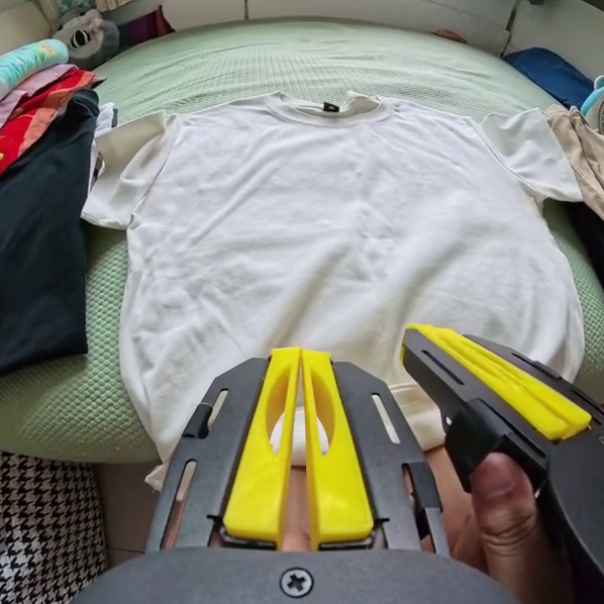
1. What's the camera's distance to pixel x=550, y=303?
I'd say 233 mm.
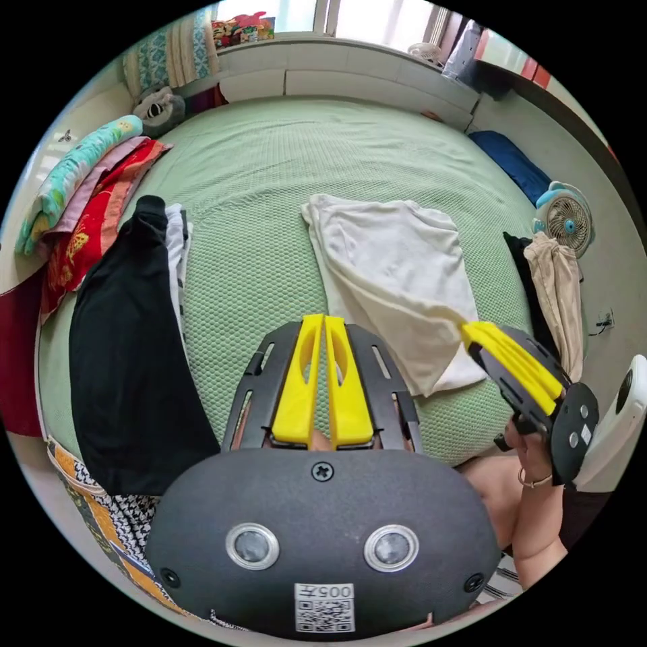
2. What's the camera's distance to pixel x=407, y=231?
I'd say 266 mm.
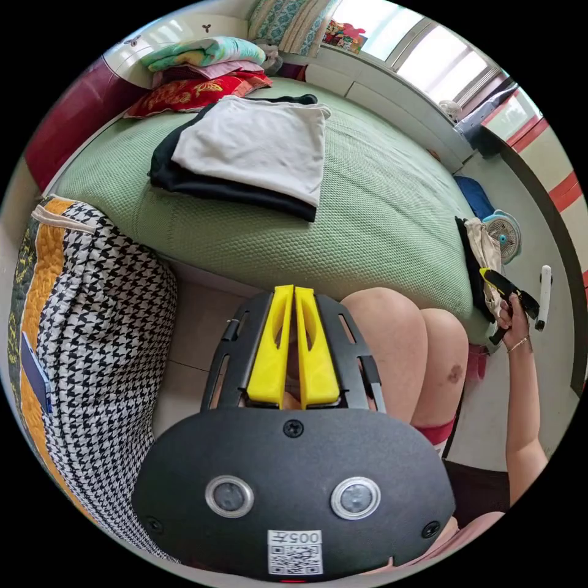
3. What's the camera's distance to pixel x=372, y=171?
I'd say 378 mm.
